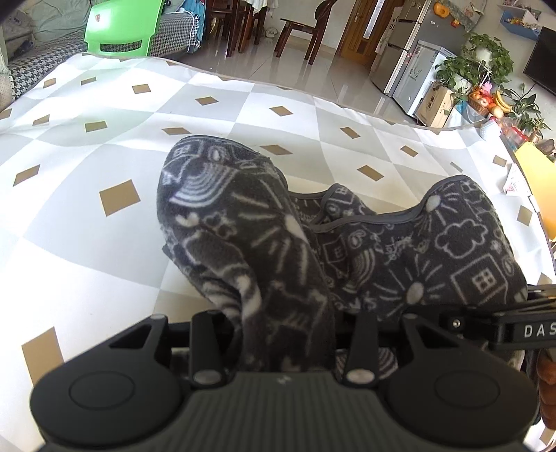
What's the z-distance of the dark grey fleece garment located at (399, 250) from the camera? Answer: Around 6.8 inches
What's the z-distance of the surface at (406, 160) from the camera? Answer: Around 20.8 inches
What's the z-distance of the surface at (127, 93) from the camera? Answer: Around 16.9 inches
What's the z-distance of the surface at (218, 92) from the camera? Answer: Around 21.1 inches
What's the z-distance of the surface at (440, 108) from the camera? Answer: Around 55.7 inches
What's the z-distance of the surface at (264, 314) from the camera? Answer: Around 3.7 inches
